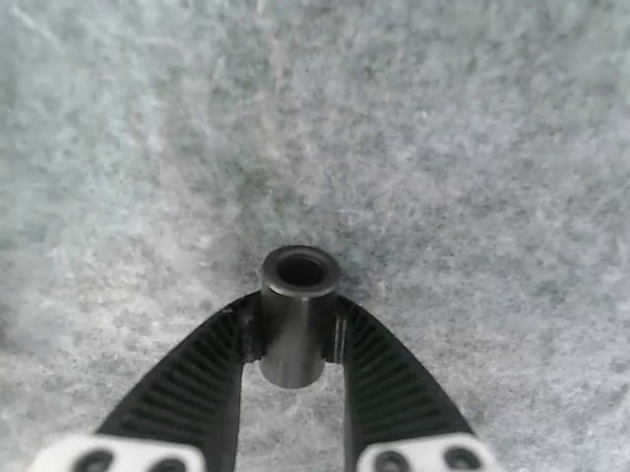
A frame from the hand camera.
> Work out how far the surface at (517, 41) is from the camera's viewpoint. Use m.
Its depth is about 0.094 metres.
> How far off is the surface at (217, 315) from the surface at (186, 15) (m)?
My estimate is 0.068 metres.
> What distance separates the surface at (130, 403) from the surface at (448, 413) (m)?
The distance is about 0.060 metres.
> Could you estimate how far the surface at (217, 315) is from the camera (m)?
Approximately 0.109 metres.
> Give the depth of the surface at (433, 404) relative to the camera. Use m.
About 0.086 metres.
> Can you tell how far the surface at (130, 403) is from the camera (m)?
That's 0.083 metres.
